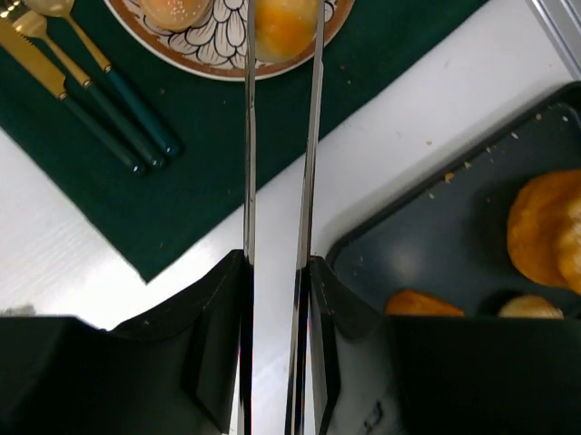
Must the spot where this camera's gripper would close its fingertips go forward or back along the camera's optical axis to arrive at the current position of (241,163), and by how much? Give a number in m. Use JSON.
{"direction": "forward", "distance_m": 0.154}

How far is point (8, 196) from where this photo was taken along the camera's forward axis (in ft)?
0.918

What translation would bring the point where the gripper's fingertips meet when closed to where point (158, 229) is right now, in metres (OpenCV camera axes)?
(-0.103, -0.009, 0.144)

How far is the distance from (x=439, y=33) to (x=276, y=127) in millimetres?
182

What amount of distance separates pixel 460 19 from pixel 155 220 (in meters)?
0.337

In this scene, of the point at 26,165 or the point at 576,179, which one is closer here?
the point at 26,165

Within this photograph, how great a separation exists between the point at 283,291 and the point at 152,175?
151 mm

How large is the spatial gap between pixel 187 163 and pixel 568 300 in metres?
0.417

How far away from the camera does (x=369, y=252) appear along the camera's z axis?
33.7 centimetres

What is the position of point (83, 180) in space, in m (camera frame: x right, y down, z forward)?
(-0.164, -0.032, 0.279)

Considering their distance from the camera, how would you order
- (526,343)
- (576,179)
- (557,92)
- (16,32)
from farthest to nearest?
(557,92) > (576,179) > (16,32) > (526,343)

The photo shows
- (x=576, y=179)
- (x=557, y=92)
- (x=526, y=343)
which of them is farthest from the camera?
(x=557, y=92)

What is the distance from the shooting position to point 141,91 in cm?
28.6

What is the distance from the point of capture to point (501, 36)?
0.354 meters

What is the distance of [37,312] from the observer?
0.943 ft

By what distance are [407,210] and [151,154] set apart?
0.235m

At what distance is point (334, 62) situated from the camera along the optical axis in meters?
0.314

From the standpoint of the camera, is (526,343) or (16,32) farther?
(16,32)

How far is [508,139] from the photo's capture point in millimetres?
359

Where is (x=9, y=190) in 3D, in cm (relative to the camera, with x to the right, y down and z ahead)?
(-22.3, -2.4, 28.0)

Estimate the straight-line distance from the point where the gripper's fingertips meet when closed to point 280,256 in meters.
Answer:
0.174

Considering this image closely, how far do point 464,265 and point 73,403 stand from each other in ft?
1.236

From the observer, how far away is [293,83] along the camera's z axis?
1.012 feet

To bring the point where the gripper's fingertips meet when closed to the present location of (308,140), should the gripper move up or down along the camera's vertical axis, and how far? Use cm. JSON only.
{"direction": "up", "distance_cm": 8.7}

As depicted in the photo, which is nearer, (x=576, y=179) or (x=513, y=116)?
(x=576, y=179)

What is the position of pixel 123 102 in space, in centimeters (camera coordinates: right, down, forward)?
(-13.2, -9.4, 28.1)

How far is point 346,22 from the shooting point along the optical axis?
314 millimetres
